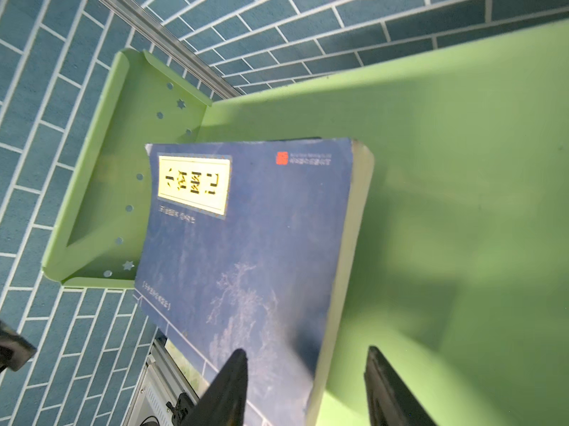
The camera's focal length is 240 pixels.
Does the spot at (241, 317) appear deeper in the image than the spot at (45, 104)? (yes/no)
No.
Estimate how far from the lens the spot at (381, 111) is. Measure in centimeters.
Approx. 14.1 cm.
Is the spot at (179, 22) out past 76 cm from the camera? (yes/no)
No.
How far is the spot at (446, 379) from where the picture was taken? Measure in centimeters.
Approx. 9.2 cm.
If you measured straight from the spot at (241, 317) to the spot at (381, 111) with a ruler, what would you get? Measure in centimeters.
Approx. 13.6 cm.
